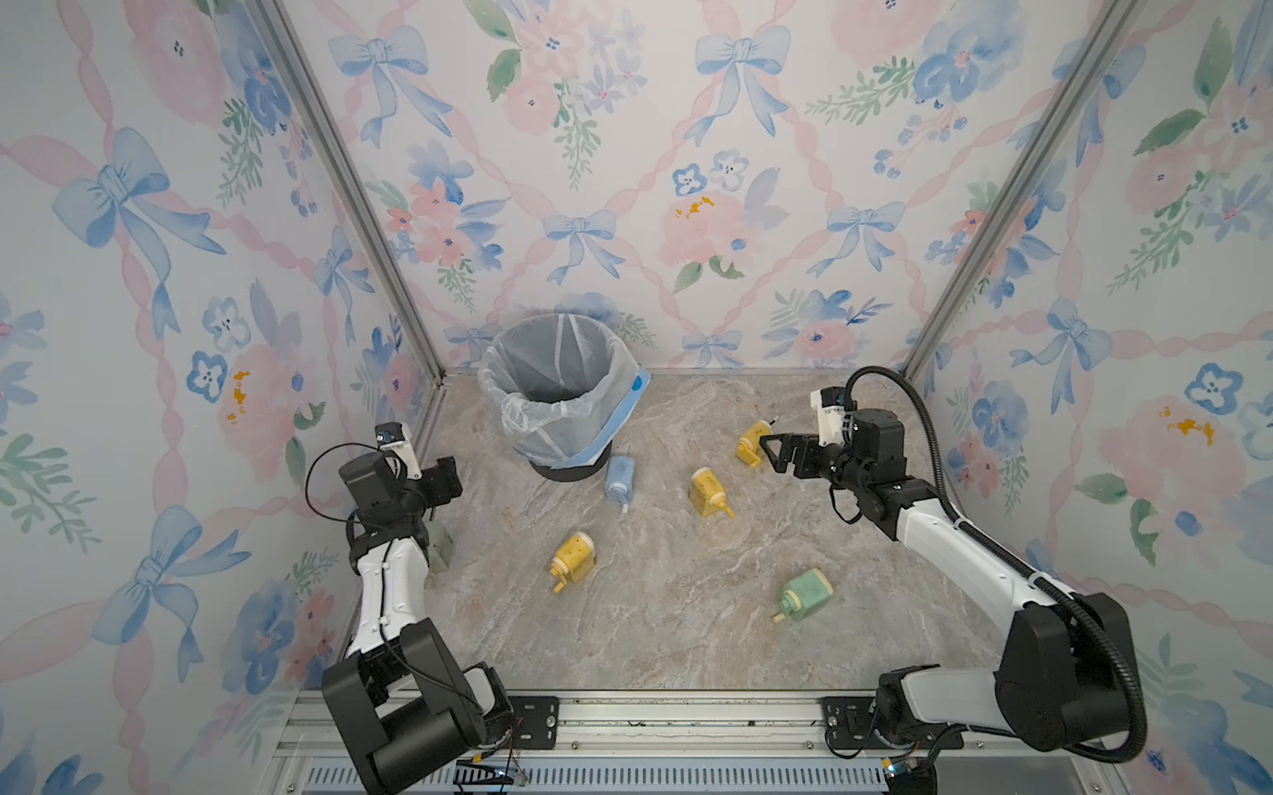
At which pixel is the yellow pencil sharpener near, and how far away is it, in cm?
(574, 561), 84.8 cm
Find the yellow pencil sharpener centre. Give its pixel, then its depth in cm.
(707, 493), 93.2 cm
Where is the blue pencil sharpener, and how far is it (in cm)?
(621, 471), 95.9 cm
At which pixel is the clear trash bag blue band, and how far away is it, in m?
(569, 383), 1.031 m
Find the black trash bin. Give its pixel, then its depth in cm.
(561, 476), 103.4 cm
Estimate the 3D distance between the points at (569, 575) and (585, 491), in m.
0.21
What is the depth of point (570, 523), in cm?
97.5
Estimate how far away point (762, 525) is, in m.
0.97
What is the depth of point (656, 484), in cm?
103.2
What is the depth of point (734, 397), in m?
1.18
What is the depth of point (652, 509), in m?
0.99
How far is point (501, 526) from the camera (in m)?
0.97
